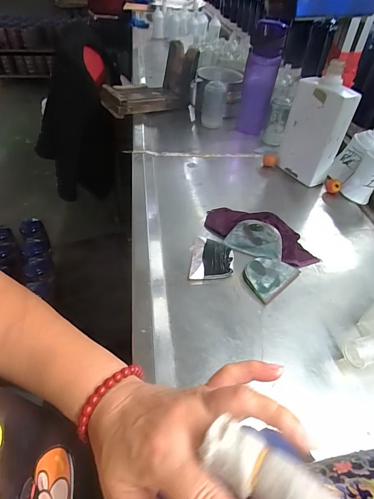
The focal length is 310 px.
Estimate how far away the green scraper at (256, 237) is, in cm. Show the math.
Edges: (224, 237), (281, 257)
True span ≈ 9.2 cm
Span in pixels = √((281 − 224)² + (257 − 237)²) = 60 px
Distance = focal length × true span / span in pixels = 310 × 9.2 / 60 = 47.5 cm
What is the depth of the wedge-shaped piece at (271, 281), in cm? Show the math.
Edges: (261, 302), (298, 268)
True span ≈ 7.0 cm
Span in pixels = √((298 − 261)² + (302 − 268)²) = 50 px
Distance = focal length × true span / span in pixels = 310 × 7.0 / 50 = 43.4 cm
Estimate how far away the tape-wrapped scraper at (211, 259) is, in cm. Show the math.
Edges: (190, 259), (234, 259)
True span ≈ 6.3 cm
Span in pixels = 234 − 190 = 44 px
Distance = focal length × true span / span in pixels = 310 × 6.3 / 44 = 44.4 cm
